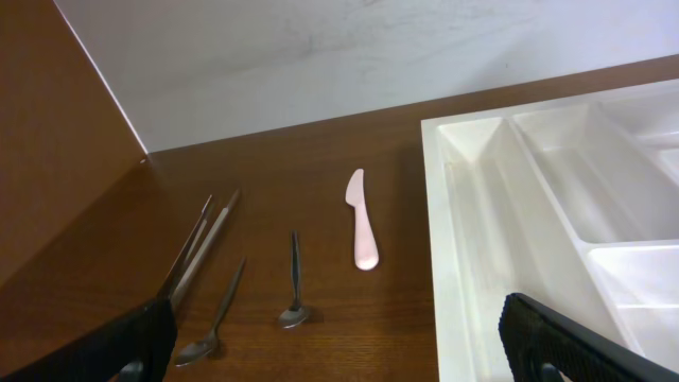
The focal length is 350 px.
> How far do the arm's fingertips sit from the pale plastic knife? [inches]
~8.8 in
